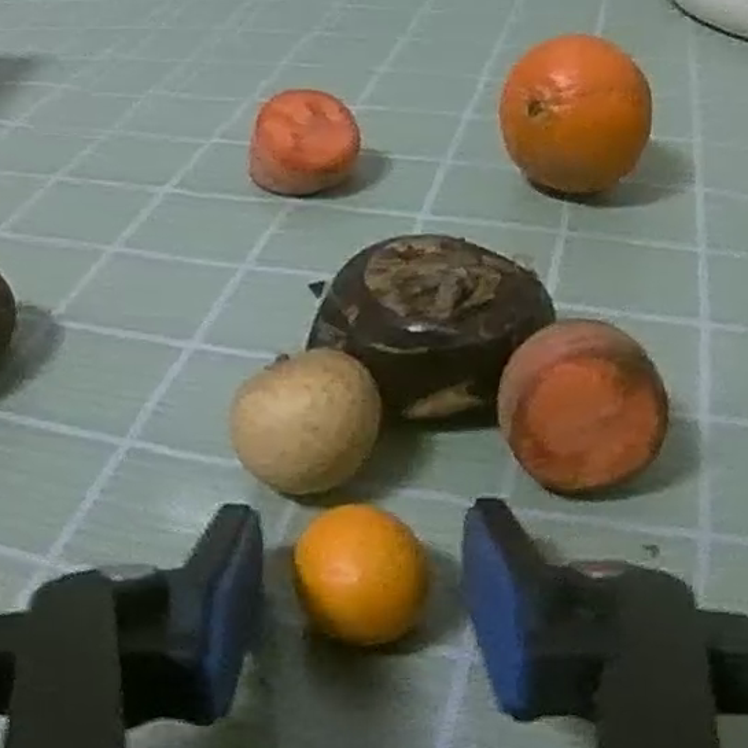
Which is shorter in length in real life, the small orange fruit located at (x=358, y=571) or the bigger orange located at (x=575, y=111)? the small orange fruit
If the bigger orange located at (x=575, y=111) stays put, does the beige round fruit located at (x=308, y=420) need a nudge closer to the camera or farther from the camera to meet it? farther
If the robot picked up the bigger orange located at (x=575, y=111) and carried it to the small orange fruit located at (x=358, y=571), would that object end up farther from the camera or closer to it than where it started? closer
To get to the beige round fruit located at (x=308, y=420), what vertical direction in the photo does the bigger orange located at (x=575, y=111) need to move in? down
